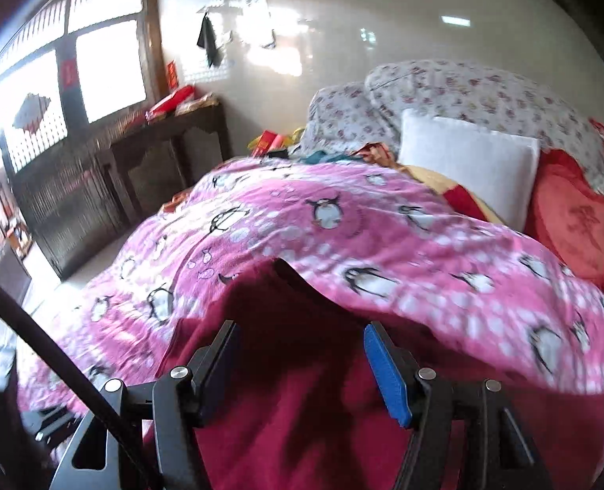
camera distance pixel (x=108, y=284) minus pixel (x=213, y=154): -148.0 centimetres.
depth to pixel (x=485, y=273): 21.1 centimetres.
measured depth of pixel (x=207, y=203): 35.7 centimetres.
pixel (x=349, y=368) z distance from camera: 13.9 centimetres.
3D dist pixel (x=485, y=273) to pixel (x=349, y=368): 19.3 centimetres.
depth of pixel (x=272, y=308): 14.9 centimetres.
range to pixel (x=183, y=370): 6.7 centimetres.
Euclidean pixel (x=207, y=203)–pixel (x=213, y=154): 168.5 centimetres.
